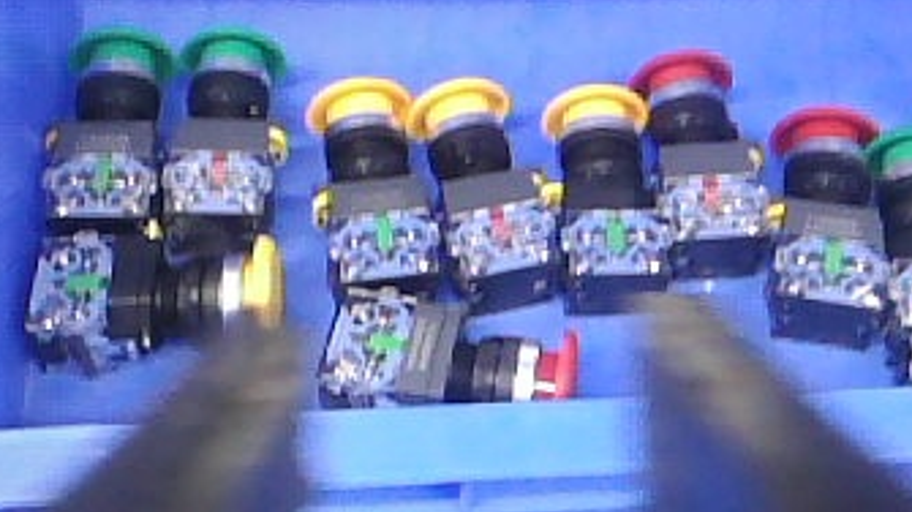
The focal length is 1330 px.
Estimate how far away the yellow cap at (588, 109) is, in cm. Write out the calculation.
True span ≈ 3.6 cm
Edge pixels: (544, 113), (645, 106)
Span in the image = √((645 − 544)² + (113 − 106)²) = 101 px
Depth = focal length × true span / span in the image = 1330 × 3.6 / 101 = 47.4 cm
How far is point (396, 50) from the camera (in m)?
0.522
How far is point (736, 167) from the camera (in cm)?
45.8
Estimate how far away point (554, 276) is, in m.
0.444
